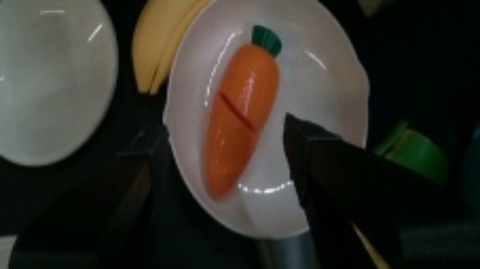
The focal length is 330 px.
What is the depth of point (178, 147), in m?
0.201
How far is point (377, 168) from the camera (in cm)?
9.4
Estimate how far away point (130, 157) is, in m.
0.110
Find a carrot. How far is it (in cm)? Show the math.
Position in the image: (246, 106)
Endpoints: (211, 111), (262, 131)
Apparent size = √((262 - 211)² + (131 - 111)²) = 55 px
Actual size ≈ 3.2 cm
Distance from the camera = focal length · actual size / apparent size = 330 · 3.2 / 55 = 19.2 cm
